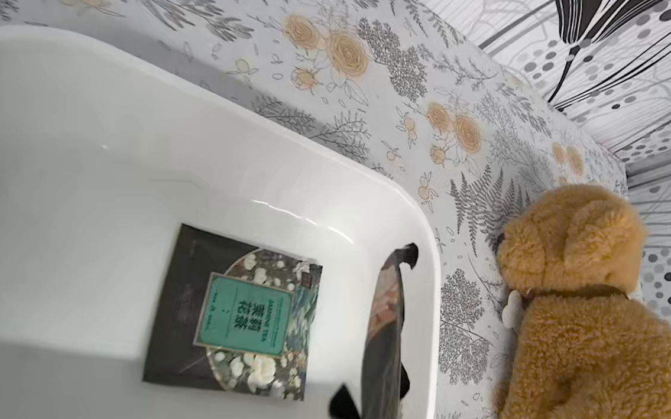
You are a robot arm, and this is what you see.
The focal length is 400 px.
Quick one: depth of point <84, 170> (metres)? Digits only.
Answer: 0.215
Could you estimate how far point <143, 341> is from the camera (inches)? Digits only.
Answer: 8.3
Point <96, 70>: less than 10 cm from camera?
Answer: no
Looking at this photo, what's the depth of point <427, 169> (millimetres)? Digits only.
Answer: 362
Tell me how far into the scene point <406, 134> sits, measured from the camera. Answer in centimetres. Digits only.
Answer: 35.8
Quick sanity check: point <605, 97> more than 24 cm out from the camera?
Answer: yes
